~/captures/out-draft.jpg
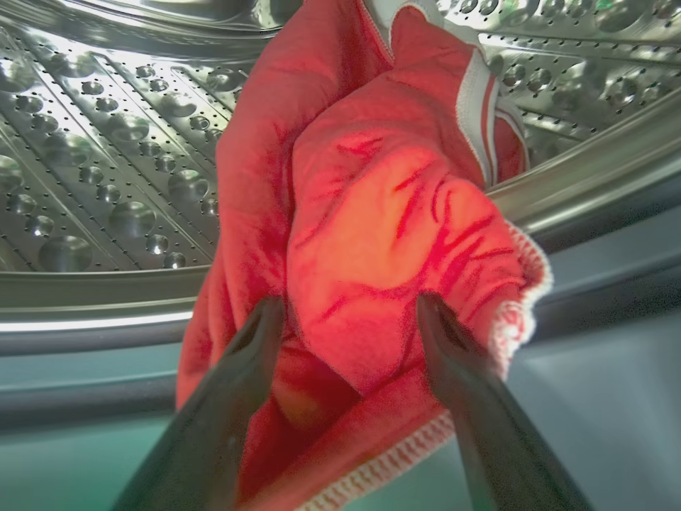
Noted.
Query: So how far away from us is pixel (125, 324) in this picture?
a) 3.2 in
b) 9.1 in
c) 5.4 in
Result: c
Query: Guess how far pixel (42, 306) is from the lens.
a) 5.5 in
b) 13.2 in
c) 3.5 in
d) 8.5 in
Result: a
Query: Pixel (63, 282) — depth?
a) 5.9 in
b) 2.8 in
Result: a
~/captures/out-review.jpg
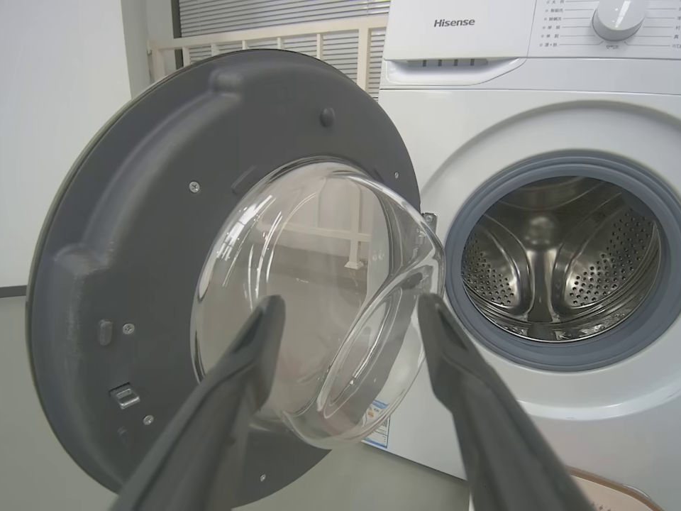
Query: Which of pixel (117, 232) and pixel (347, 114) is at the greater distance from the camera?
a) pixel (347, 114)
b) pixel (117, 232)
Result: a
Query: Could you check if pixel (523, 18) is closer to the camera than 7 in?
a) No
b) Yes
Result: a
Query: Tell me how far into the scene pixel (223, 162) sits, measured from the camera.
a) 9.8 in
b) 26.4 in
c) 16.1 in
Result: a
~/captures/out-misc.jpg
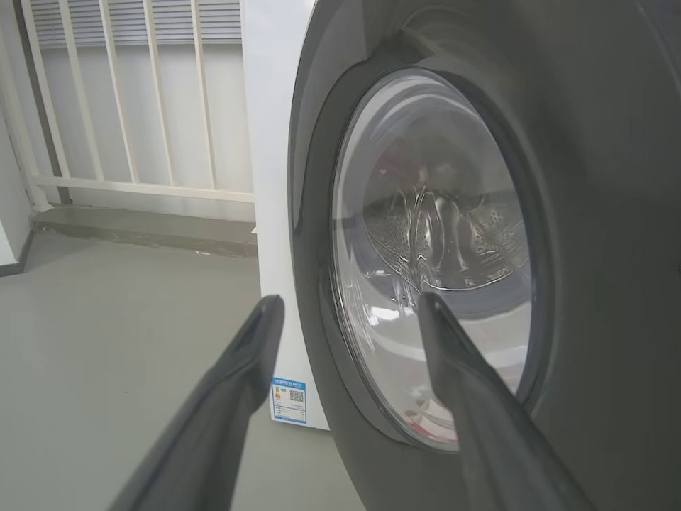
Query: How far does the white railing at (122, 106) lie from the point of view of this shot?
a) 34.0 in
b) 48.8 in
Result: b
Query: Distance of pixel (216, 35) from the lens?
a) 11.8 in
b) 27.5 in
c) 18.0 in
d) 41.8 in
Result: d
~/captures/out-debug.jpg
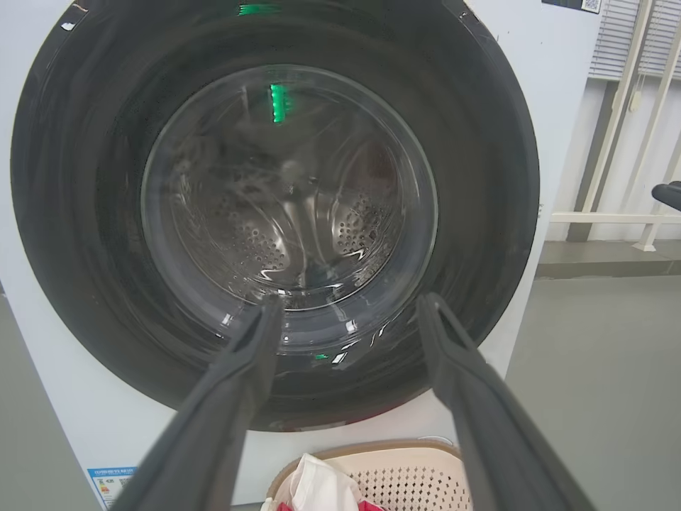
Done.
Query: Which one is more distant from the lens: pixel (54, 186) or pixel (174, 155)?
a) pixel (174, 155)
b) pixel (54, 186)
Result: a
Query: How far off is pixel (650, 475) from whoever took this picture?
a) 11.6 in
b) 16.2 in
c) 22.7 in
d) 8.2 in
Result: c
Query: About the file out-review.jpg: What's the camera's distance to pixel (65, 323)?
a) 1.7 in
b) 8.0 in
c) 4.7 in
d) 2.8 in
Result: b
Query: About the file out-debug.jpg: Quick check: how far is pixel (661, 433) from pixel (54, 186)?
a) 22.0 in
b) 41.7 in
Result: b
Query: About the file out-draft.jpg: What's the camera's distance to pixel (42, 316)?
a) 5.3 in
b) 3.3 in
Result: a
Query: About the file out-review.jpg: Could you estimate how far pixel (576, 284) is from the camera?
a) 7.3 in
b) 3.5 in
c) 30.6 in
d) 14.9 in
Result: c
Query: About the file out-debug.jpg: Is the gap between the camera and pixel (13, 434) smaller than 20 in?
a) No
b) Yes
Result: a
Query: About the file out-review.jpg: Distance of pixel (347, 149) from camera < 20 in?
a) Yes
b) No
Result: a
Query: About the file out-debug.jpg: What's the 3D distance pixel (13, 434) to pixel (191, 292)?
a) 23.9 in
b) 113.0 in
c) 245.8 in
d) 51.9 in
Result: a
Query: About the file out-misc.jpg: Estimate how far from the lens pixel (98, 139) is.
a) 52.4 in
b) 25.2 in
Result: a
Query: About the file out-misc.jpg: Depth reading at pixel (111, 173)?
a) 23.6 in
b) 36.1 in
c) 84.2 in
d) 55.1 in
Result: d
